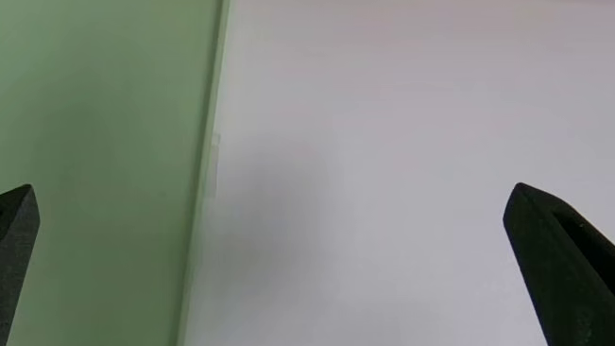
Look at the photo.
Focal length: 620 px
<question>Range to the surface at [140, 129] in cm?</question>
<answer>28</answer>
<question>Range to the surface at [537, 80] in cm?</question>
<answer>31</answer>
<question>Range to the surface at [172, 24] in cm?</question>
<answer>30</answer>
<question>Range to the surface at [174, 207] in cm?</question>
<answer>27</answer>
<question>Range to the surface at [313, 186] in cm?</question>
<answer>28</answer>
